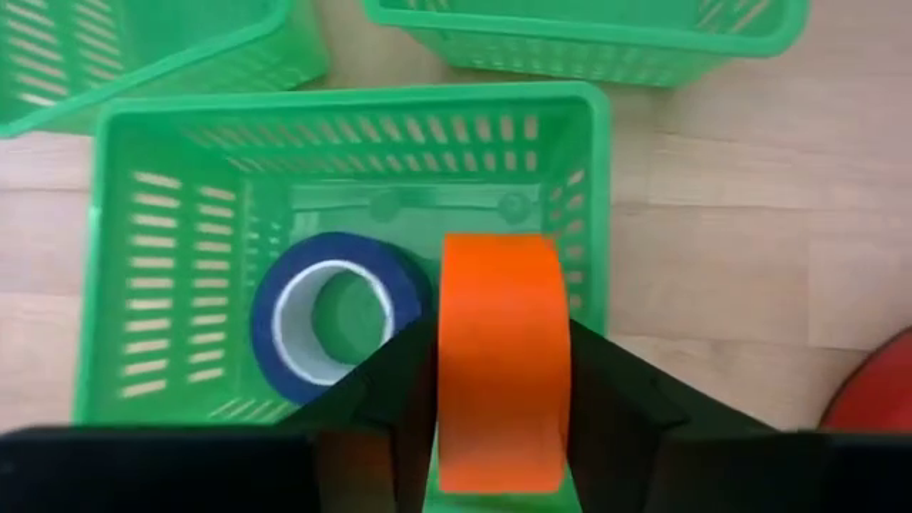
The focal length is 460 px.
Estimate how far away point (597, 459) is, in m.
0.077
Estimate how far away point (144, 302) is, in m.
0.151
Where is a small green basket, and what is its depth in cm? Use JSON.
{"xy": [170, 285], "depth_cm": 15.9}
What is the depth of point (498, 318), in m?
0.087
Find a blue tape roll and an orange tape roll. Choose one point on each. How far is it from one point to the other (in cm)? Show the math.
Blue tape roll: at (335, 321), depth ~ 18.1 cm
Orange tape roll: at (502, 355), depth ~ 8.5 cm
Difference across the image ~ 5.6 cm
Depth difference = 18.1 - 8.5 = 9.6 cm
Straight-line distance = sqrt(difference across the image**2 + depth difference**2) = sqrt(5.6**2 + 9.6**2) = 11.1 cm
